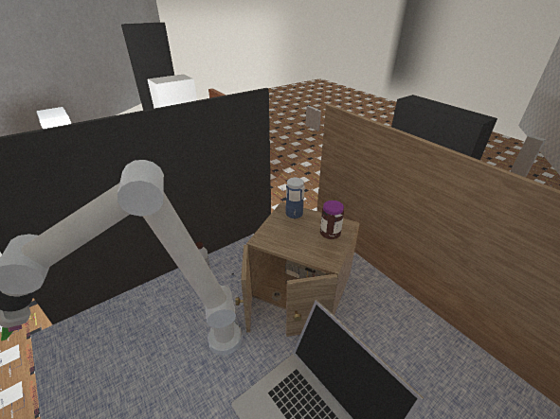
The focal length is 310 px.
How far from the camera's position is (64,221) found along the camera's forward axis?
2.110 feet

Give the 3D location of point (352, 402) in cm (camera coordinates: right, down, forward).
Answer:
(19.8, 52.9, 85.3)

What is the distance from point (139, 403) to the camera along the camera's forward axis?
0.910 metres

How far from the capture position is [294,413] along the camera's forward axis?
34.30 inches

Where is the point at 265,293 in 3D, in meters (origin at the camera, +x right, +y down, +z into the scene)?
(-0.054, 0.325, 1.208)

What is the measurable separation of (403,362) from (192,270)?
73.0 centimetres

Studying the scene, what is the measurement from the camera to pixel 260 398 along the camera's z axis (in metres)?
0.905

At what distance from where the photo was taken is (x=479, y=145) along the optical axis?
2.428 meters

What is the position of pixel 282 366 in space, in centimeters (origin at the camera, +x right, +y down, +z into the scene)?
(1.0, 49.2, 97.9)

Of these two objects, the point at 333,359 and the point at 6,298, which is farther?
the point at 333,359

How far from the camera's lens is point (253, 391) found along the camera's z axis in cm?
92.2

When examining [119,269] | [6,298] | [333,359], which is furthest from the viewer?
[119,269]

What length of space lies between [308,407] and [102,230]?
720 mm

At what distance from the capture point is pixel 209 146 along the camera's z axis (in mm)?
1486

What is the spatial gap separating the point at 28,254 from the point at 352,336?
771mm

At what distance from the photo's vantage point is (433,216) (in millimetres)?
1150

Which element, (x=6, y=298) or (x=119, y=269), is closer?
(x=6, y=298)

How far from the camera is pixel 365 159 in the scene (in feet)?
4.350

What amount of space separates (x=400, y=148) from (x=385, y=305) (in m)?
0.596

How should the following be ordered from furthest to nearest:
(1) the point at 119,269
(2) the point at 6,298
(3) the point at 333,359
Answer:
(1) the point at 119,269, (3) the point at 333,359, (2) the point at 6,298

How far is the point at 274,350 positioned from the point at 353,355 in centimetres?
29.9

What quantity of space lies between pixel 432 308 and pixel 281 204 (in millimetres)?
781
